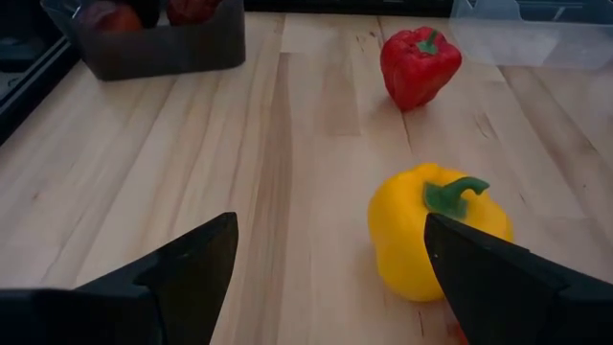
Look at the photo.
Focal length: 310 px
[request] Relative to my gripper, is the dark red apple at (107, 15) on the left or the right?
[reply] Left for the dark red apple at (107, 15).
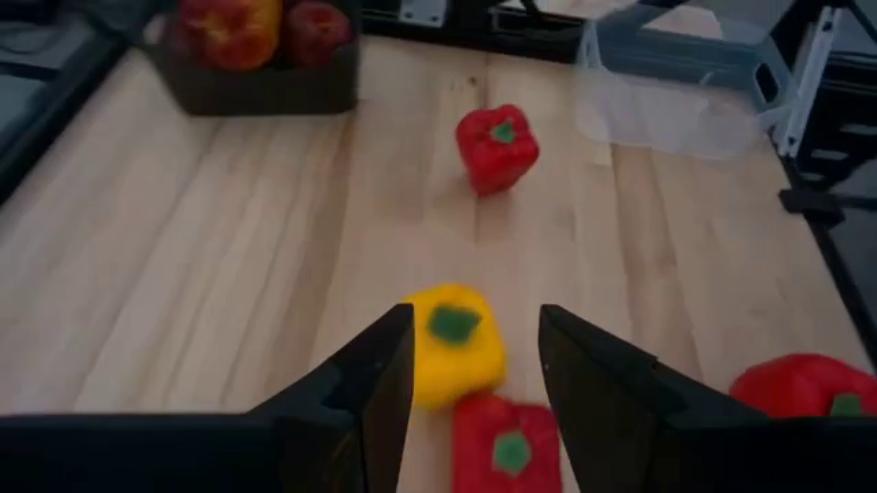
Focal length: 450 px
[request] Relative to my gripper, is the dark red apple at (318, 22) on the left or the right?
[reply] Left for the dark red apple at (318, 22).
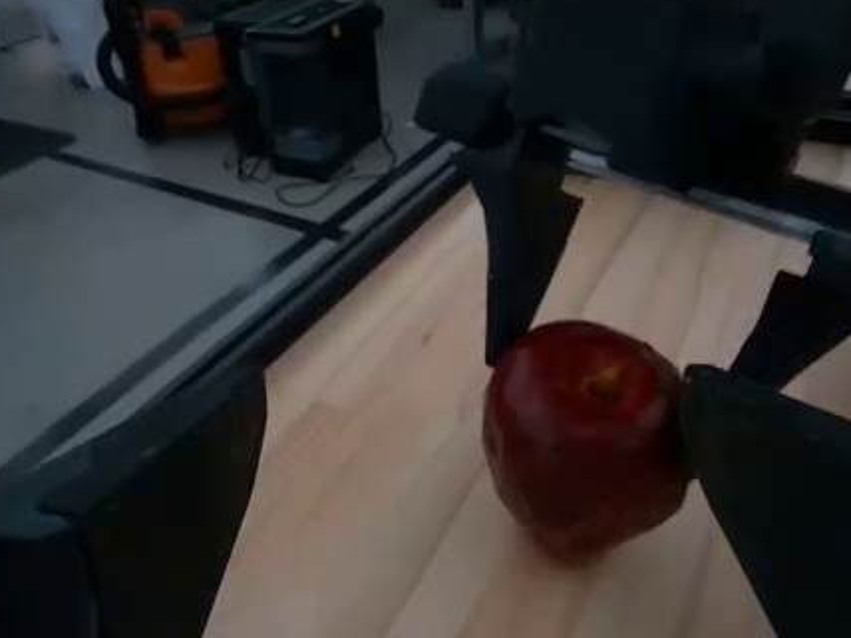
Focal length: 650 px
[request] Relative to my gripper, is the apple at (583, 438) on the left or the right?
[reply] Right for the apple at (583, 438).
